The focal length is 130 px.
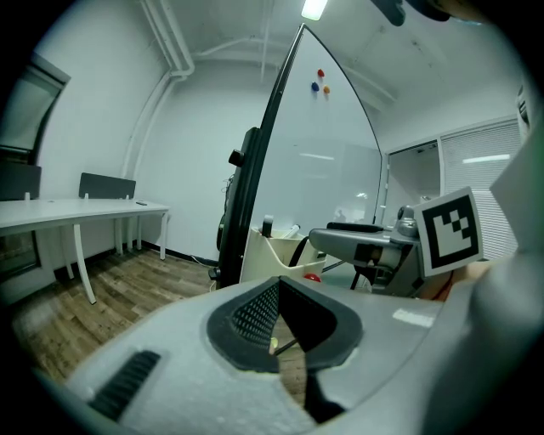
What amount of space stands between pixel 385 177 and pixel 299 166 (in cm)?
232.8

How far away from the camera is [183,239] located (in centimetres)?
162.2

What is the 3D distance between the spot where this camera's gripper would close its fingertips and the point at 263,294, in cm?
3.3

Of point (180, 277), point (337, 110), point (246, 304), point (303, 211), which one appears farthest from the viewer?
point (180, 277)

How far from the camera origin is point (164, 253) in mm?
1473

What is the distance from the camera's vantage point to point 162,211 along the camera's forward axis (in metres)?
1.41

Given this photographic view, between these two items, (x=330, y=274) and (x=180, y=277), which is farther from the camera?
(x=330, y=274)

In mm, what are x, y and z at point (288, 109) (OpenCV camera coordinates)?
(30, -229, 226)

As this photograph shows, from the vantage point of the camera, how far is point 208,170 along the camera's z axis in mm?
1569

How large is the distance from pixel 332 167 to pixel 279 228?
0.861 feet

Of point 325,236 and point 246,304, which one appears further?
point 325,236

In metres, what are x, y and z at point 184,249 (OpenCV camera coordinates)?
(-1.340, 0.493, 1.640)

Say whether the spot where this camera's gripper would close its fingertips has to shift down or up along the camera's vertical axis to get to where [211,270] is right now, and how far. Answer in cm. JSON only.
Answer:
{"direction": "down", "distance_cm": 4.3}

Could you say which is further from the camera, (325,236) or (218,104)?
(218,104)

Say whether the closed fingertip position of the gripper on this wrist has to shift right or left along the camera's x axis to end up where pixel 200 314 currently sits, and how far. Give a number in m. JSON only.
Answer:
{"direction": "left", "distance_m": 0.046}

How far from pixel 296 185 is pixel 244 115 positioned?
6.368 feet

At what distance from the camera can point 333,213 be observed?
0.41 m

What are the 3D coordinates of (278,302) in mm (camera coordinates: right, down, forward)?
(3, 72, 96)

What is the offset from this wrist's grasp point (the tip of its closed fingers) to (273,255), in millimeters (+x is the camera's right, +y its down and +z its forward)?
(-9, -2, 55)

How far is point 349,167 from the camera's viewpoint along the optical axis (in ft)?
1.47

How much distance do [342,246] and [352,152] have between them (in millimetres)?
503

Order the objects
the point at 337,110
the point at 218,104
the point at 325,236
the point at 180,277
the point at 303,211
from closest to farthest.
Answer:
1. the point at 325,236
2. the point at 303,211
3. the point at 337,110
4. the point at 180,277
5. the point at 218,104

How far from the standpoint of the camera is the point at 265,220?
0.574ft

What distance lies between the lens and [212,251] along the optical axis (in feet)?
5.60

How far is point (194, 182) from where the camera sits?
1.56 m

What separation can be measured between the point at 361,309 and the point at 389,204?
252.0 centimetres

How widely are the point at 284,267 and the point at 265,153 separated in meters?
0.19
